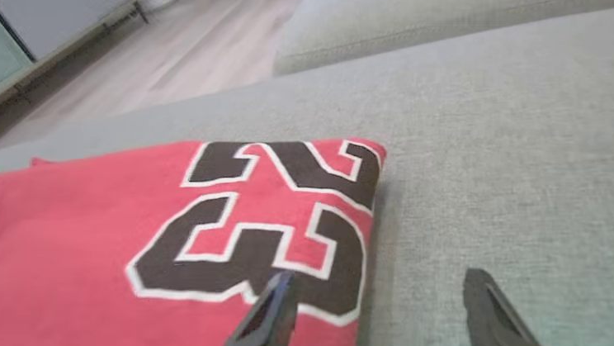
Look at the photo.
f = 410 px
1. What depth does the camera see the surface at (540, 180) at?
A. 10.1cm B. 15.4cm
B
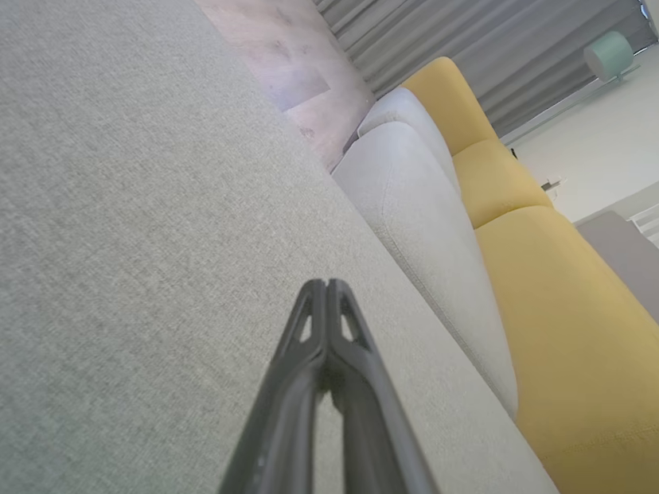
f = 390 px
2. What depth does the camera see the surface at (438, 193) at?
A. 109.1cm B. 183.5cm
A
